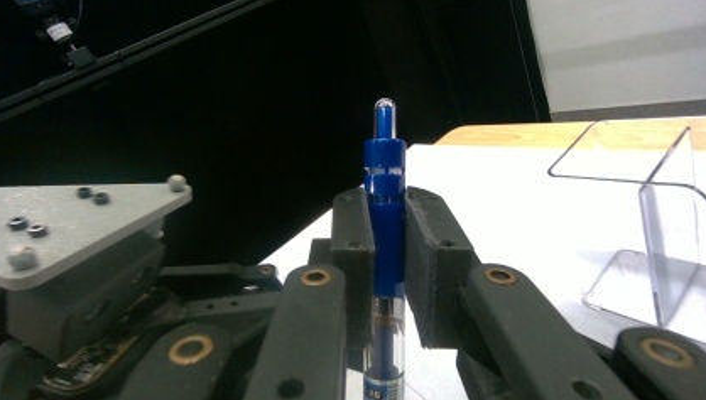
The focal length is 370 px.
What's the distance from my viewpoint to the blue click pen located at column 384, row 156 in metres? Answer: 0.10 m.
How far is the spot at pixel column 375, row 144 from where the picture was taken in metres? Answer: 0.10 m.
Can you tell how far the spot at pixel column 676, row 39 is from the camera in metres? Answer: 1.27 m.
